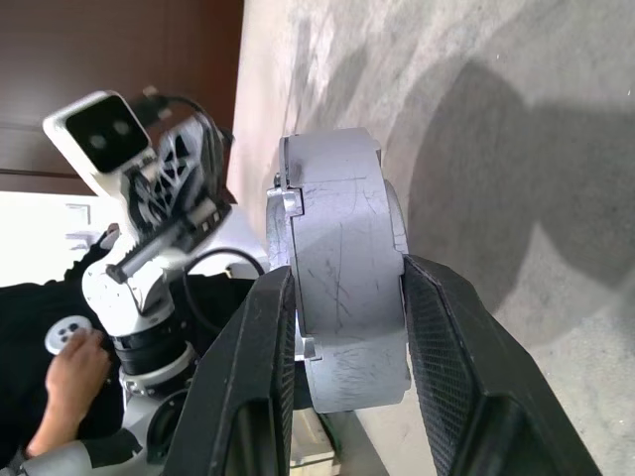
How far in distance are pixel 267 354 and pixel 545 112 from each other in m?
0.107

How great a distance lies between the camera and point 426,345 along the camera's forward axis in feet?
0.263

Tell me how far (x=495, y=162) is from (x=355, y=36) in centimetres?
14.4

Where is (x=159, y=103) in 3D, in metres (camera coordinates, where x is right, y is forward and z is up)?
(-0.108, 0.274, 0.095)

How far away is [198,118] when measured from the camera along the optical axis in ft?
0.633

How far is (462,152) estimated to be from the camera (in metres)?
0.149

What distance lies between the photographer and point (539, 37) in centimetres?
11.5

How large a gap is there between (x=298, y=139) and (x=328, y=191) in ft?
0.079

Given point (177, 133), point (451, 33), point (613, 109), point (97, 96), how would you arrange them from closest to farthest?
point (613, 109) → point (451, 33) → point (177, 133) → point (97, 96)

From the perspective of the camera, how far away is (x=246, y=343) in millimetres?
68

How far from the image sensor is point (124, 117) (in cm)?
25.7

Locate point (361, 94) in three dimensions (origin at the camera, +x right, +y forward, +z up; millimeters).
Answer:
(29, 230, 84)

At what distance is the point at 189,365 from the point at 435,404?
31.7 centimetres

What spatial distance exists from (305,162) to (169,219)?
14.2cm

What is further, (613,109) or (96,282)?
(96,282)

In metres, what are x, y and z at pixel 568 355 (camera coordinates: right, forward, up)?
(0.073, 0.110, -0.034)

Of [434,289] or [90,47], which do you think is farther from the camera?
[90,47]

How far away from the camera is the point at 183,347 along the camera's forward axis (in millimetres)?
351

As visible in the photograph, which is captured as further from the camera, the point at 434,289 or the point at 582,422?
the point at 582,422

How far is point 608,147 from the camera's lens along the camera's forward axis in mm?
97

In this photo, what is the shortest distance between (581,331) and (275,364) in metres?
0.091

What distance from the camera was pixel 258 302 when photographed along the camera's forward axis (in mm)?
77

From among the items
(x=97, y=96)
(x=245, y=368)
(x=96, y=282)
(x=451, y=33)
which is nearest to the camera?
(x=245, y=368)
